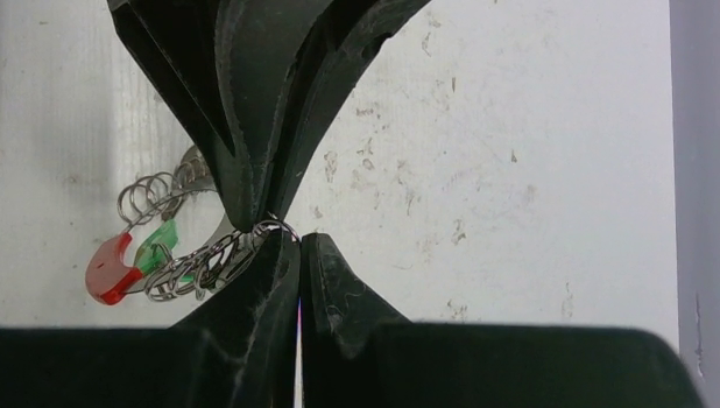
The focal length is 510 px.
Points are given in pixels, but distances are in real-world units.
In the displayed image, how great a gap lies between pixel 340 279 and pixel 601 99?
526 millimetres

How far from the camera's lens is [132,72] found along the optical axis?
27.9 centimetres

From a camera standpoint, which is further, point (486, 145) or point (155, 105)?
point (486, 145)

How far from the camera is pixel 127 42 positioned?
0.447 feet

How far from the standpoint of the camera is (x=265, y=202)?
152mm

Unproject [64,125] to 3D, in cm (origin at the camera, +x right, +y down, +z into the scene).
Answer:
(-16.1, -4.3, 25.9)

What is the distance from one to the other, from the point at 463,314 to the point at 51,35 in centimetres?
35.6

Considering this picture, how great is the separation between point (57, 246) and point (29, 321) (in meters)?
0.04

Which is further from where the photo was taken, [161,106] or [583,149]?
[583,149]

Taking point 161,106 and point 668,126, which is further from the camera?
point 668,126

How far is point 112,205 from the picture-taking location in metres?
0.27

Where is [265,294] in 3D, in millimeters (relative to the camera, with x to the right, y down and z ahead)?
(-17, 16, 91)

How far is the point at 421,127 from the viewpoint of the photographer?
40.5cm

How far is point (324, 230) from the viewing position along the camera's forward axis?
13.94 inches

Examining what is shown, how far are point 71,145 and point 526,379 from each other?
286 millimetres

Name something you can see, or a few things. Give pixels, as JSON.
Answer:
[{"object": "keyring", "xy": [191, 268]}, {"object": "green-headed key", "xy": [159, 245]}]

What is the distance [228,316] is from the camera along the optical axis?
0.264 ft

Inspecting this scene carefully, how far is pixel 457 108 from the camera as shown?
1.401 feet
